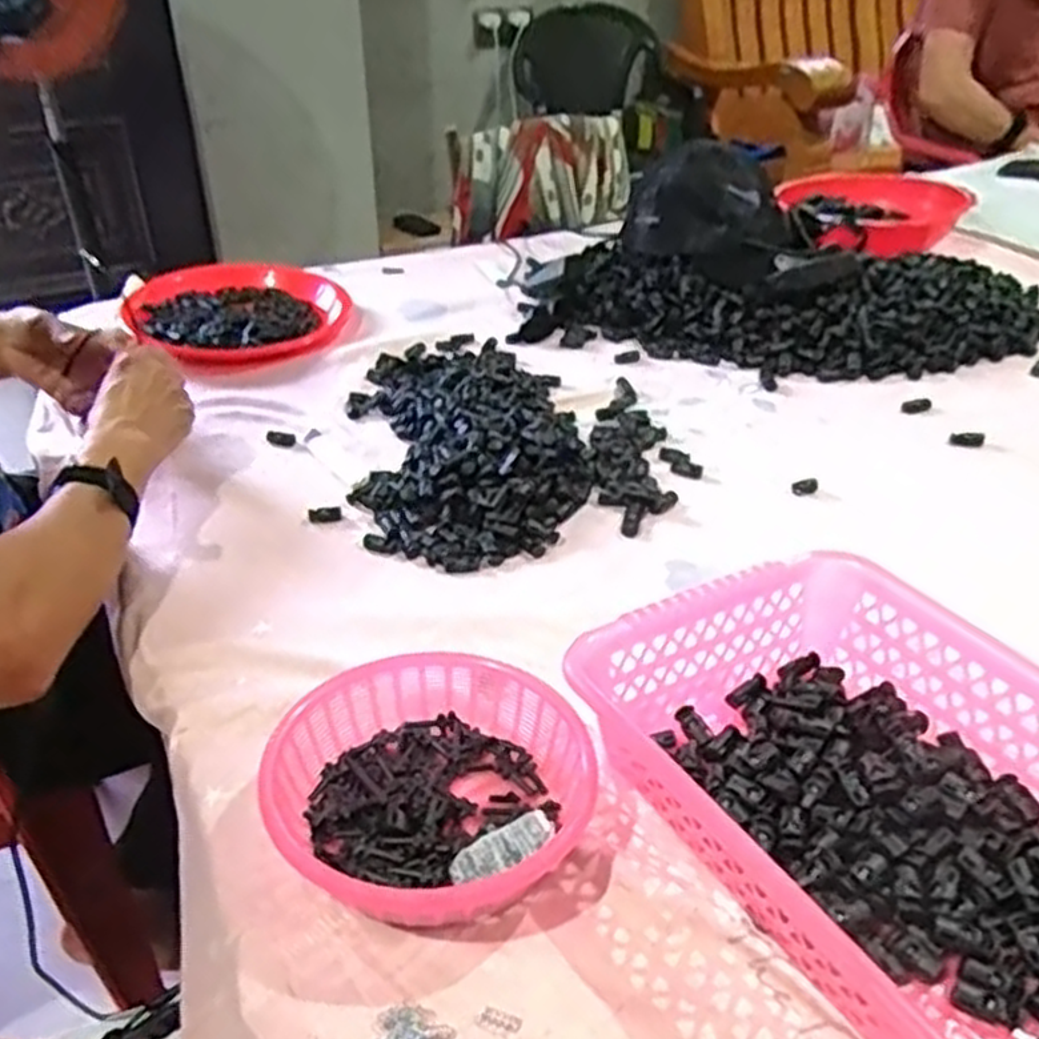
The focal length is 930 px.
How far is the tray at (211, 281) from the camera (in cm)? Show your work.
Edge pixels: (124, 324), (355, 308)
Actual size ≈ 26.8 cm
Size in pixels = √((355 − 124)² + (324 − 308)²) = 232 px
Distance from the camera = focal length × actual size / size in pixels = 930 × 26.8 / 232 = 107.4 cm
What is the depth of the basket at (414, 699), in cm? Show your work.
Edge pixels: (258, 790), (598, 790)
Actual size ≈ 18.3 cm
Size in pixels = 598 − 258 = 340 px
Distance from the camera = focal length × actual size / size in pixels = 930 × 18.3 / 340 = 50.1 cm
